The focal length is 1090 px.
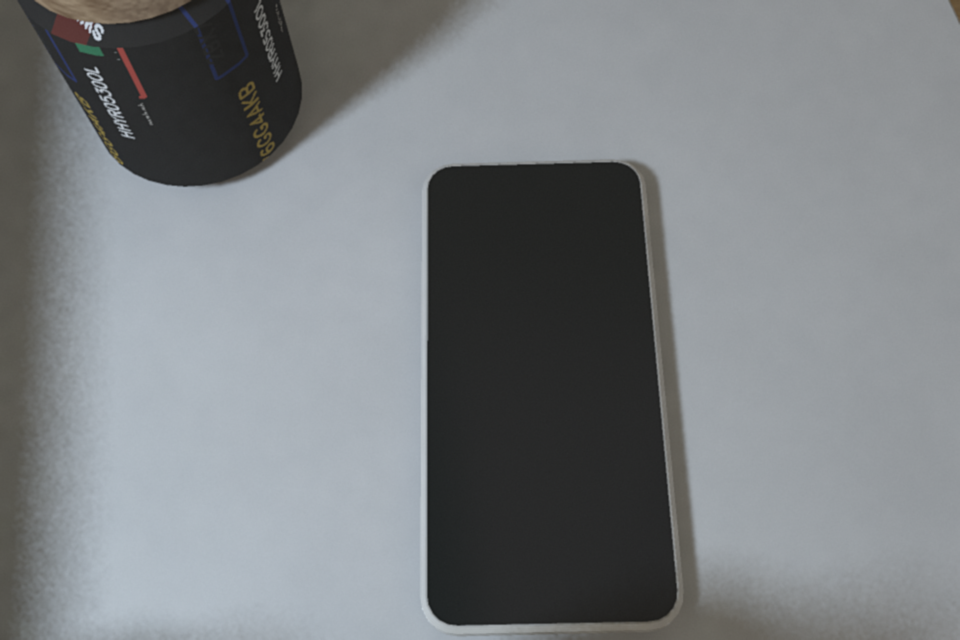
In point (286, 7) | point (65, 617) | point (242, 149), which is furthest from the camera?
point (286, 7)

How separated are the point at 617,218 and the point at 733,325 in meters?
0.052

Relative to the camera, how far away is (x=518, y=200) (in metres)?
0.372

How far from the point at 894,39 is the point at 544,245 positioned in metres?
0.160

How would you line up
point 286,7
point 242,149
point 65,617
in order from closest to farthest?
point 65,617
point 242,149
point 286,7

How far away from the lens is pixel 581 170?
1.235ft

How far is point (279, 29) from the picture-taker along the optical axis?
1.167 ft

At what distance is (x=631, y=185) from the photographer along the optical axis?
37.3cm

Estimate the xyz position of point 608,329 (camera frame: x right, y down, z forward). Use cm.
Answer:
(4.1, 0.3, 35.2)

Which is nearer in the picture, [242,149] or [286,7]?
[242,149]

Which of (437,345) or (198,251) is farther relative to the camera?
(198,251)

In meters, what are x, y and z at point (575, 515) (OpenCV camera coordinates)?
(0.029, 0.058, 0.327)

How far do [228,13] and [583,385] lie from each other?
0.155 m

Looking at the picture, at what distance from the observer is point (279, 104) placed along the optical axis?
0.372 metres

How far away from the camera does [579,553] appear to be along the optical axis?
0.322 meters

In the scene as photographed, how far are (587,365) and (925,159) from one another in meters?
0.147

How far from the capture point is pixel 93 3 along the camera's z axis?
11.74 inches

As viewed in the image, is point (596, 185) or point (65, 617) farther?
point (596, 185)

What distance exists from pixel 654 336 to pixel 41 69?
0.248 meters

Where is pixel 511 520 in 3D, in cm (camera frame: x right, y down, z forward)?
(0.9, 6.0, 32.7)

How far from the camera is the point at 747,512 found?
0.335 metres

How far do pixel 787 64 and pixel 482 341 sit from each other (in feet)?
0.524

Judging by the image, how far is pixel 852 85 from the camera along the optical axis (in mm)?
398
